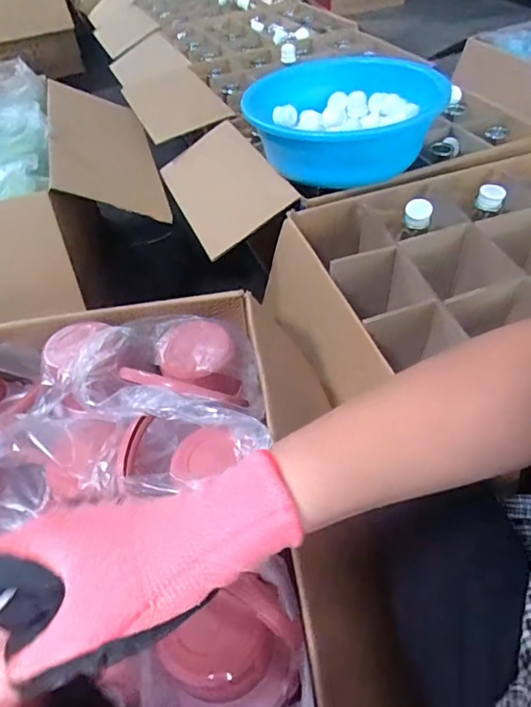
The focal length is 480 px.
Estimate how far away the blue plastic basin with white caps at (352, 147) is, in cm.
95.3
